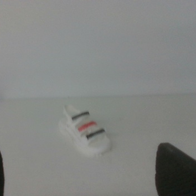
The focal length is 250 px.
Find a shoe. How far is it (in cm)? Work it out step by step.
Location: (85, 131)
Endpoints: (72, 141), (95, 120)
Span in pixels = √((95 - 72)² + (141 - 120)²) = 31 px
Physical span ≈ 5.7 cm
Depth = focal length × physical span / span in pixels = 250 × 5.7 / 31 = 46.0 cm
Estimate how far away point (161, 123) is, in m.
0.52
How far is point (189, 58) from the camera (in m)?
0.60
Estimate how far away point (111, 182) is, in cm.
36.7
